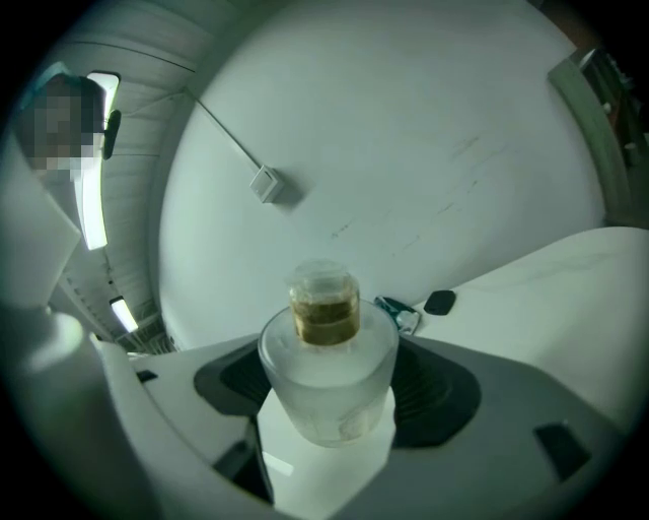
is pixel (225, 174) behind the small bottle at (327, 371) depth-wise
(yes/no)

Yes.

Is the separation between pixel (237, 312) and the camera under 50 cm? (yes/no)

No.

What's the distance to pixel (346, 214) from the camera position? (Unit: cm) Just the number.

41

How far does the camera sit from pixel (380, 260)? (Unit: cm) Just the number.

41

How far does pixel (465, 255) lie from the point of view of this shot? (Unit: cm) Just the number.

33

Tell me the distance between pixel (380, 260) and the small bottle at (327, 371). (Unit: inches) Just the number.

15

